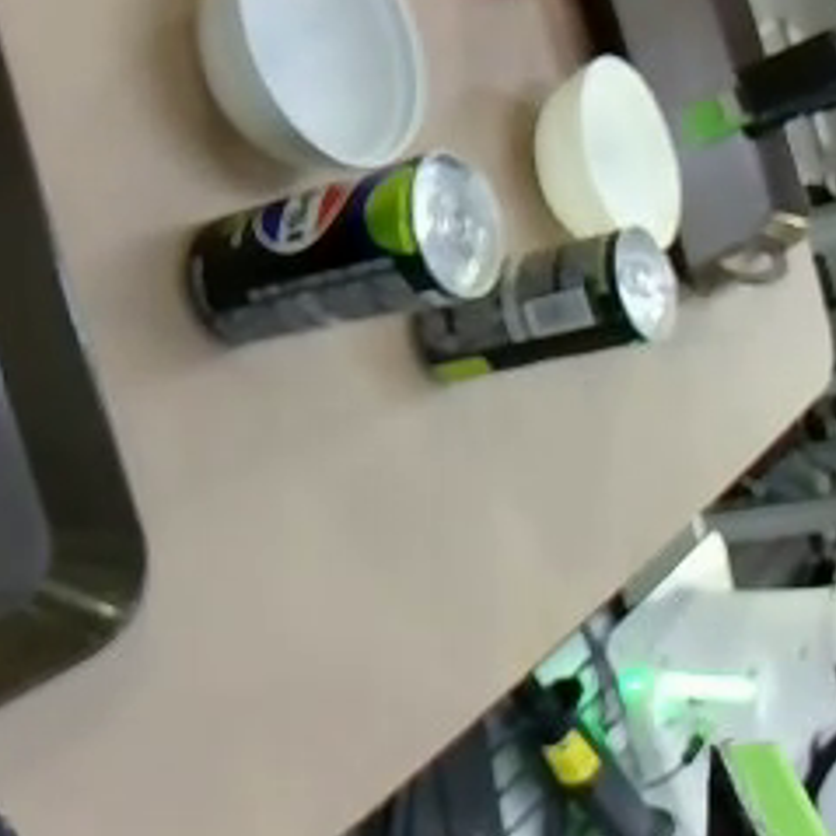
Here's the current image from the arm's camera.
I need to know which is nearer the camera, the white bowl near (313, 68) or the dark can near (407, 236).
the dark can
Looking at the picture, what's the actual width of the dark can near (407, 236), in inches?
2.0in
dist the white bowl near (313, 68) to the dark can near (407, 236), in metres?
0.160m
